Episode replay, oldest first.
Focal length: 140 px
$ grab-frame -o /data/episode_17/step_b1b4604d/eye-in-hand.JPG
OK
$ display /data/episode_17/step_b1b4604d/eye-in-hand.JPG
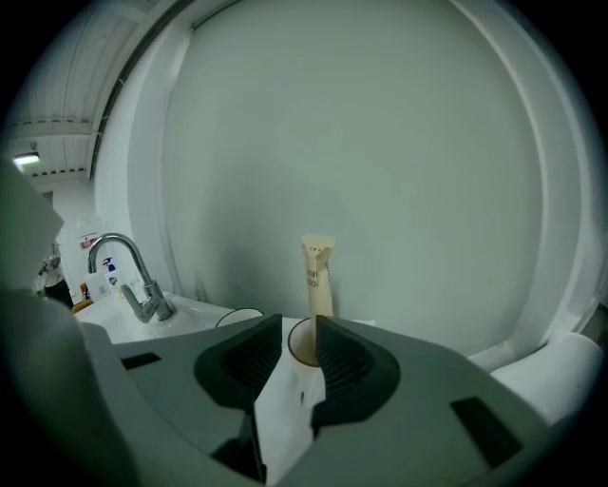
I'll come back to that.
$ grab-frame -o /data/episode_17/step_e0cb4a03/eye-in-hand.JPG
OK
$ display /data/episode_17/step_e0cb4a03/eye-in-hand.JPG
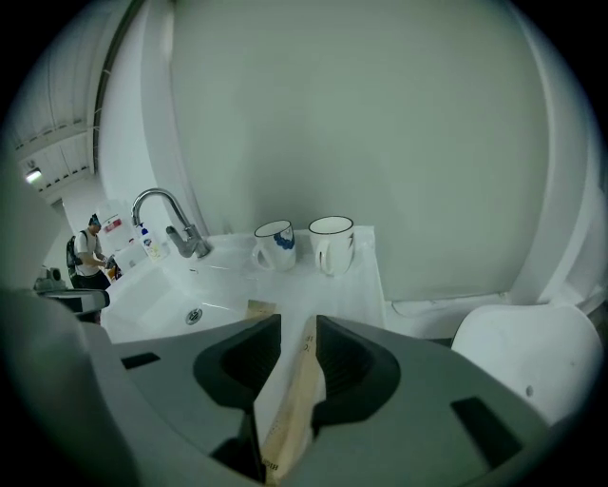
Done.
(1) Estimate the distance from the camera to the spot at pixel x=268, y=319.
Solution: Around 9.9 cm
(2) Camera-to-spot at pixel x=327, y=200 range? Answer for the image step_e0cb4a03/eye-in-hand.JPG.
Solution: Around 41.8 cm
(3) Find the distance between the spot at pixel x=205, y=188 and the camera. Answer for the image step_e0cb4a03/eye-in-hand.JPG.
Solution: Around 54.3 cm
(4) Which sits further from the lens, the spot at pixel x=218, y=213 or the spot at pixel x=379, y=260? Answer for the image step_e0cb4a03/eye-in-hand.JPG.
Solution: The spot at pixel x=218, y=213
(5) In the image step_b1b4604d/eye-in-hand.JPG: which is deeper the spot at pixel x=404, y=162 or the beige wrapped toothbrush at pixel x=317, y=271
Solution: The spot at pixel x=404, y=162
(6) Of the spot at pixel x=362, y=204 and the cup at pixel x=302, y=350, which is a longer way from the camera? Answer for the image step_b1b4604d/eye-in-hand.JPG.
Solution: The spot at pixel x=362, y=204
